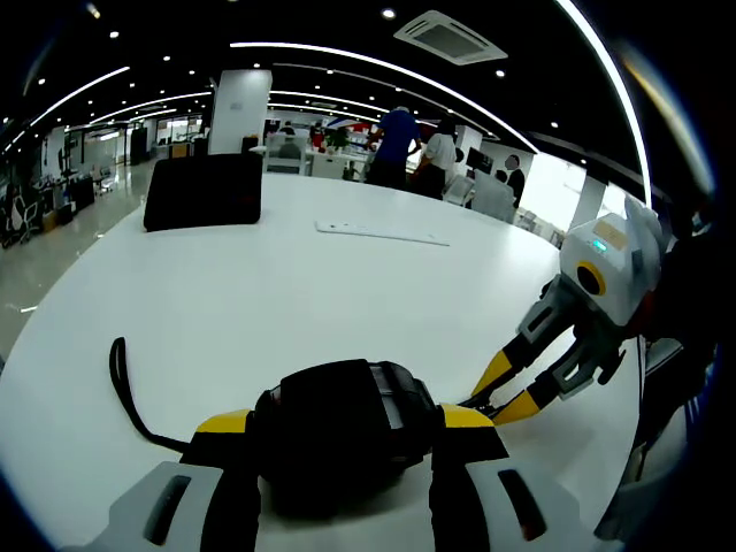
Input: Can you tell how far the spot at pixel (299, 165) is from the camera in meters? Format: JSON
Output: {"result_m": 2.54}
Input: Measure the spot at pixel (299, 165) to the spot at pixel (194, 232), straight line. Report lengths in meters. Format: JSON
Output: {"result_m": 2.63}
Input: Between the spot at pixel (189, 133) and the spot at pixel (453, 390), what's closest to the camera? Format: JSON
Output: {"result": "spot at pixel (453, 390)"}
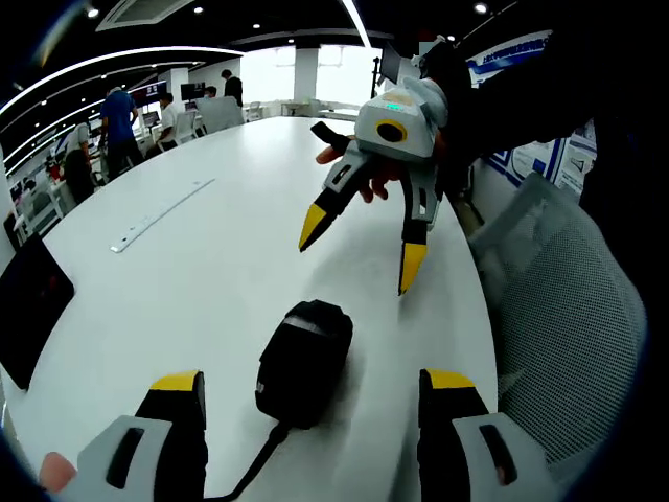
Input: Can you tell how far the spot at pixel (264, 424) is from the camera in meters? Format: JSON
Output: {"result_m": 0.14}
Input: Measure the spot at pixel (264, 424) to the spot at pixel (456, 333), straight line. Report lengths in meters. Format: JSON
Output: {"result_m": 0.22}
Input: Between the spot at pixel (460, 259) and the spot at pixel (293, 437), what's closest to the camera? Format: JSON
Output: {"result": "spot at pixel (293, 437)"}
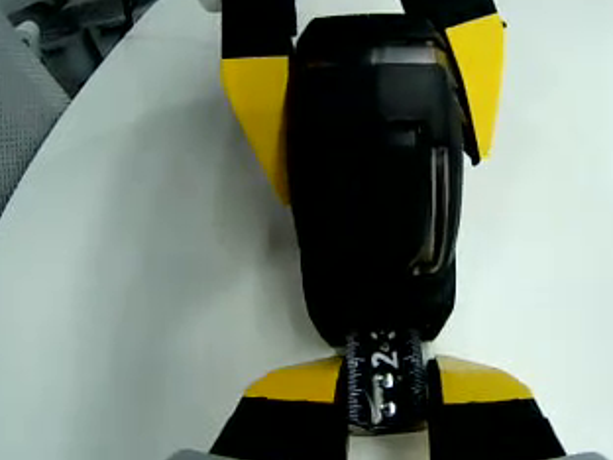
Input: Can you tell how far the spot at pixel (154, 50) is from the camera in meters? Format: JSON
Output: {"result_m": 0.29}
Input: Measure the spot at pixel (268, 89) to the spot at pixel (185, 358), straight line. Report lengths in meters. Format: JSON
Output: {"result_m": 0.10}
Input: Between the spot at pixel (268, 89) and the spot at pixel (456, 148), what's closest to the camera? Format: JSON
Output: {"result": "spot at pixel (456, 148)"}
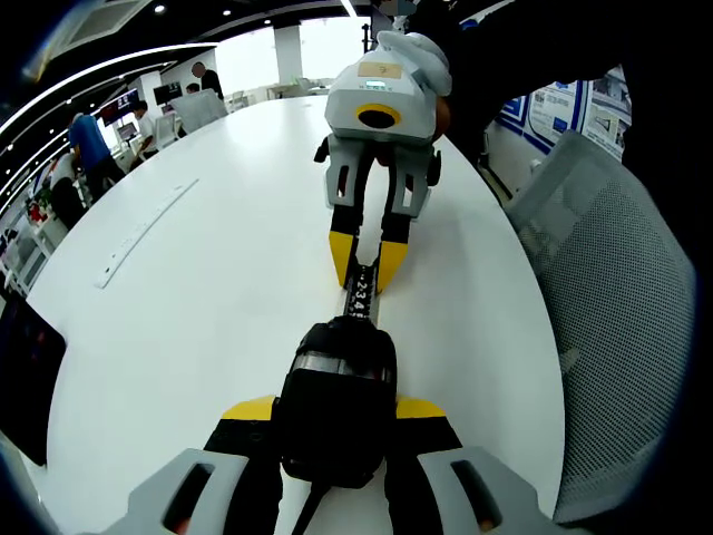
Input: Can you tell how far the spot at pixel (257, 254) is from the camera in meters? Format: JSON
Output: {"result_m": 0.24}
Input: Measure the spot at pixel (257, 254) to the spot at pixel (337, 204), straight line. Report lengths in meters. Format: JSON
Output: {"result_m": 0.11}
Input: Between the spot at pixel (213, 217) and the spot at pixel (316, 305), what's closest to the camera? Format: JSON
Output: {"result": "spot at pixel (316, 305)"}
